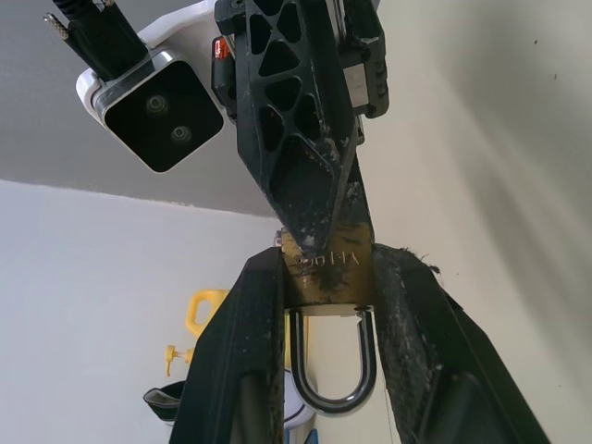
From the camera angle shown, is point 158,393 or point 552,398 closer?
point 552,398

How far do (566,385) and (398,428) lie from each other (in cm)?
12.8

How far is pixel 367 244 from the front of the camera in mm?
93

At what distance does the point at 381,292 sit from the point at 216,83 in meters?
0.095

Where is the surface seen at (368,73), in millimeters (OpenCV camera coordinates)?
(24, -49, 118)

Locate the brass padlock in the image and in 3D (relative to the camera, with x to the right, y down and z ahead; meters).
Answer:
(328, 278), at (0.008, 0.013, 0.089)

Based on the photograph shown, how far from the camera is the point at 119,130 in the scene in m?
0.146

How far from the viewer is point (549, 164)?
0.588ft

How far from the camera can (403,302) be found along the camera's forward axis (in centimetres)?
6.9

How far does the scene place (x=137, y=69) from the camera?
142mm

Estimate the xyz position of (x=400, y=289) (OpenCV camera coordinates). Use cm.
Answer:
(2.1, 1.3, 7.2)

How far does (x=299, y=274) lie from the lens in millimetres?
90

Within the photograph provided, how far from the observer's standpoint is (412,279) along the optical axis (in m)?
0.073

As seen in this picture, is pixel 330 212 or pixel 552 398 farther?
pixel 552 398

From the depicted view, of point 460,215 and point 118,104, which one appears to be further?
point 460,215

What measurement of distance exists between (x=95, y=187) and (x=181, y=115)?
810mm

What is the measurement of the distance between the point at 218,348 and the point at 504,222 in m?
0.196

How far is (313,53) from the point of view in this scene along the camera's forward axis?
0.274 ft
